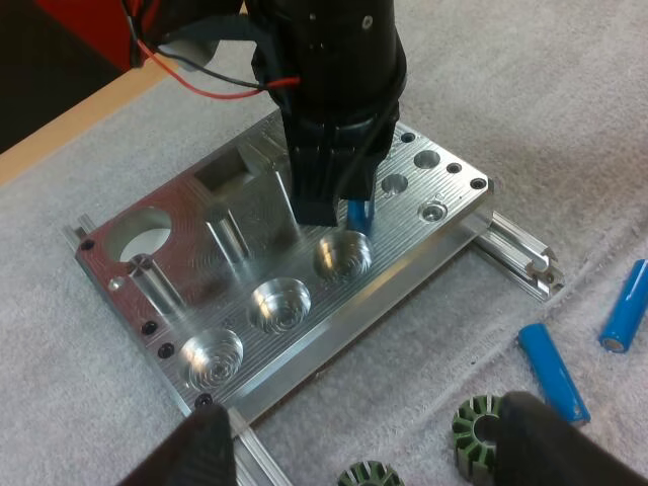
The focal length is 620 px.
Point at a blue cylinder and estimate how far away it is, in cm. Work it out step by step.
Pixel: (561, 394)
Opposite edges: (528, 326), (575, 421)
Span in the image = sqrt((575 - 528)^2 + (421 - 326)^2) = 106 px
True span: about 6.4 cm
Depth = focal length * true span / span in the image = 620 * 6.4 / 106 = 37.4 cm
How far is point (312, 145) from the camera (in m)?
0.297
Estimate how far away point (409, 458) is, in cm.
37.0
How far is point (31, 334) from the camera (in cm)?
47.7
